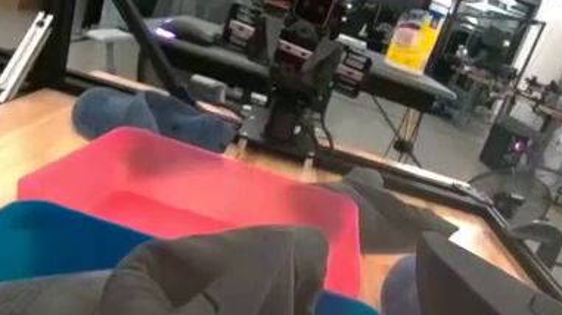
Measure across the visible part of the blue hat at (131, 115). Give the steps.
Physical size ≈ 21.4 cm
Edges: (72, 109), (235, 126)
Apparent size = sqrt((235 - 72)^2 + (126 - 109)^2) = 164 px
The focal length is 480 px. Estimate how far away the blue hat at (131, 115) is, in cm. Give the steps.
Depth = focal length * physical size / apparent size = 480 * 21.4 / 164 = 62.6 cm
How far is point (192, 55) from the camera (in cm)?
104.6
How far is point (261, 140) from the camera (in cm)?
75.3
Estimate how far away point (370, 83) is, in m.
1.108
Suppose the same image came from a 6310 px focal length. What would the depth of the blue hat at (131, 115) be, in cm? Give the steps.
Depth = focal length * physical size / apparent size = 6310 * 21.4 / 164 = 823.4 cm
